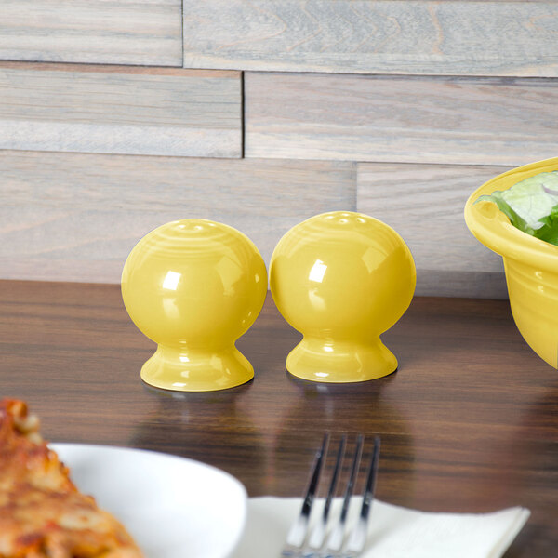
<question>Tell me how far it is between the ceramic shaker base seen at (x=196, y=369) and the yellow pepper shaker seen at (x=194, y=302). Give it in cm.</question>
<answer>Approximately 3.3 centimeters.</answer>
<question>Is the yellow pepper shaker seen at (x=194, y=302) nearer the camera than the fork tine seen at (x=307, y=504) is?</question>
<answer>No.</answer>
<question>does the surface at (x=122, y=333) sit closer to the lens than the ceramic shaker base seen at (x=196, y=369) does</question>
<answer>No.</answer>
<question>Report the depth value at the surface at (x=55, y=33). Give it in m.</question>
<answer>I'd estimate 0.659 meters.</answer>
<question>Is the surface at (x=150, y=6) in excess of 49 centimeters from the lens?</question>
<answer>Yes.</answer>
